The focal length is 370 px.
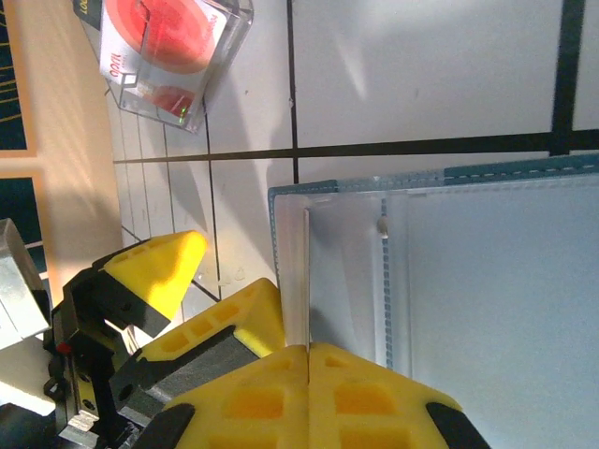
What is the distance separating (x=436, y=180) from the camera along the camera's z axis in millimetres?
100

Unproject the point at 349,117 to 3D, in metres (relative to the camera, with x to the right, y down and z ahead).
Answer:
(0.017, -0.038, 0.127)

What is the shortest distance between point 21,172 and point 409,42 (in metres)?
0.667

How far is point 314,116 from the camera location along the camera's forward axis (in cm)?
14.3

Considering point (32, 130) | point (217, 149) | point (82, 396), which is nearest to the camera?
point (82, 396)

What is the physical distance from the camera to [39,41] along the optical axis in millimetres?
566

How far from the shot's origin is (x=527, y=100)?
0.080 meters

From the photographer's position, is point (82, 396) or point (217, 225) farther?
point (217, 225)

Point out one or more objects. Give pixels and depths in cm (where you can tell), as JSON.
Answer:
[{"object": "card holder", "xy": [487, 281], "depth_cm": 8.9}, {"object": "clear case", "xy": [173, 51]}]

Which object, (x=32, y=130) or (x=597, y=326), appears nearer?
(x=597, y=326)

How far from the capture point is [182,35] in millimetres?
182

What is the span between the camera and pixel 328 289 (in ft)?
0.468

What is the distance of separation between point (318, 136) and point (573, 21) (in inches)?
3.32

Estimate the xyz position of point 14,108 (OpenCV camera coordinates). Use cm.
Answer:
(-43.6, -18.4, 56.0)

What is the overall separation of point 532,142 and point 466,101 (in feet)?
0.064

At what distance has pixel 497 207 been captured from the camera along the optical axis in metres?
0.085

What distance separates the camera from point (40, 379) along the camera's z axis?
16.5 cm
